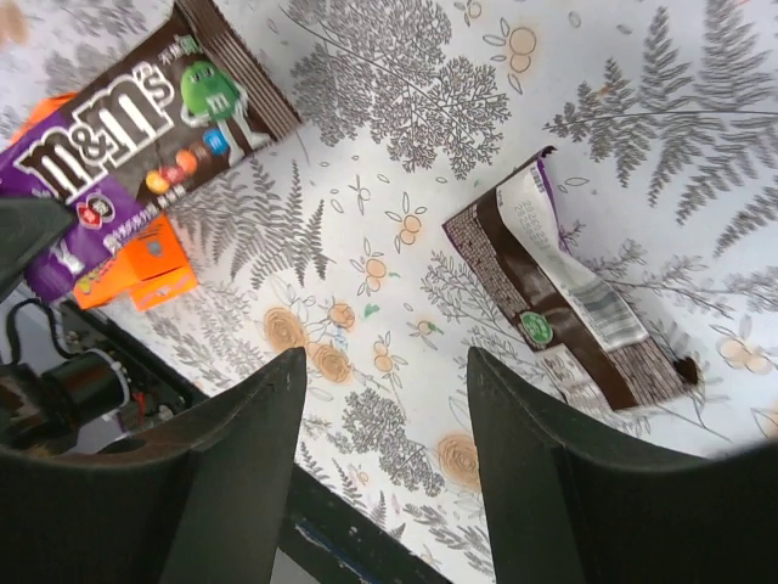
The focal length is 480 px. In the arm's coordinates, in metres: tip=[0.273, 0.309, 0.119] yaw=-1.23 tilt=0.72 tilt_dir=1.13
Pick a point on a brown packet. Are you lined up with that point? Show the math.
Brown packet: pixel (579, 327)
Spot straight below the gripper: (489, 276)
Error right in the image ≈ 0.041 m
Error up in the image ≈ -0.015 m
Image right, in the arm's axes = (cos(yaw), sin(yaw)) = (cos(-1.23), sin(-1.23)) = (0.334, -0.942)
Image up, in the arm's axes = (-sin(yaw), cos(yaw)) = (0.942, 0.334)
Move = error right * image right + error up * image up = 0.041 * (0.334, -0.942) + (-0.015) * (0.942, 0.334) = (0.000, -0.044) m
Goal = tip + move = (0.273, 0.309) + (0.000, -0.044) = (0.273, 0.265) m
Distance to move = sqrt(0.000^2 + (-0.044)^2) = 0.044 m
Lined up (within 0.02 m)? 0.044 >= 0.02, so no
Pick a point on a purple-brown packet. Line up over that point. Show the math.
Purple-brown packet: pixel (187, 104)
Spot straight below the gripper: (489, 276)
Error right in the image ≈ -0.101 m
Error up in the image ≈ 0.074 m
Image right, in the arm's axes = (cos(yaw), sin(yaw)) = (cos(-1.23), sin(-1.23)) = (0.334, -0.942)
Image up, in the arm's axes = (-sin(yaw), cos(yaw)) = (0.942, 0.334)
Move = error right * image right + error up * image up = -0.101 * (0.334, -0.942) + 0.074 * (0.942, 0.334) = (0.036, 0.120) m
Goal = tip + move = (0.273, 0.309) + (0.036, 0.120) = (0.309, 0.429) m
Distance to move = sqrt(0.036^2 + 0.120^2) = 0.125 m
Lined up before moving (within 0.02 m)? 0.125 >= 0.02, so no
